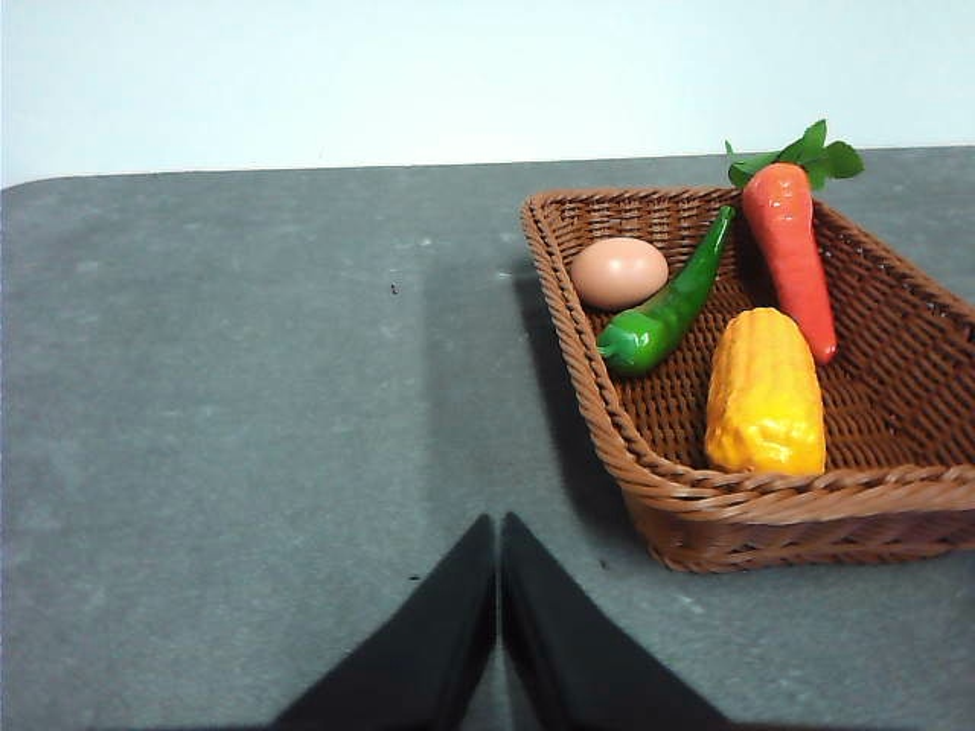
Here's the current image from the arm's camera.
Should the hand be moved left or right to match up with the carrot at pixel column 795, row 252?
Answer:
right
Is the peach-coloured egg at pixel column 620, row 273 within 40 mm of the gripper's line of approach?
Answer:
No
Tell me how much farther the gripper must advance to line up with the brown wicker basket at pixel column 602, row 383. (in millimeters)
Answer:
146
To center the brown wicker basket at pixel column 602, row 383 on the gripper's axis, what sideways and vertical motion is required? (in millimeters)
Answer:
39 to the right, then 30 down
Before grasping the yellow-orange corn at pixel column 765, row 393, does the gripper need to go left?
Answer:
No
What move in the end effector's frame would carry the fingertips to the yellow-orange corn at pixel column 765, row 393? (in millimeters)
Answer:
105 to the right, then 36 down, then 149 forward
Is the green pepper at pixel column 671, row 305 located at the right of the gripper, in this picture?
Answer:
Yes
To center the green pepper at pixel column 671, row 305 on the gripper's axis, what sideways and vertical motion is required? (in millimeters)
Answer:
93 to the right, then 31 down
